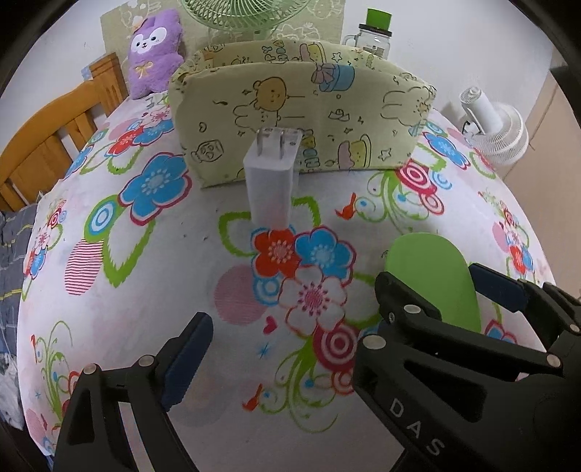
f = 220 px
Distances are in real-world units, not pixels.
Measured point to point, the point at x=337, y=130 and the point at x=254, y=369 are 0.165 m apart.
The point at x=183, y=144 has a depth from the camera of 0.126 m.
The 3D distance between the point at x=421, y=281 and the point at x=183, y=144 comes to 0.178 m.
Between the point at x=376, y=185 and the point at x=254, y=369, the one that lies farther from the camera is the point at x=376, y=185.
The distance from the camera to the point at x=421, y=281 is 0.119 m.
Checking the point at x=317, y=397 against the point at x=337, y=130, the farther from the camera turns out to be the point at x=337, y=130.
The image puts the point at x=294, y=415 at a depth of 0.099 m.
